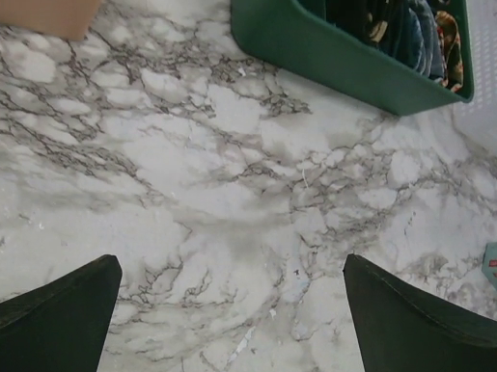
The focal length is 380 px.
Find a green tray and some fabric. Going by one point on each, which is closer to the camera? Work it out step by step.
Green tray: pixel (279, 25), depth ≈ 30.9 cm
Fabric: pixel (446, 23), depth ≈ 45.5 cm
Depths: 30.9 < 45.5
Answer: green tray
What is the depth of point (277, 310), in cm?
34.3
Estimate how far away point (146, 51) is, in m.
0.296
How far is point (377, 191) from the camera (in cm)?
45.5
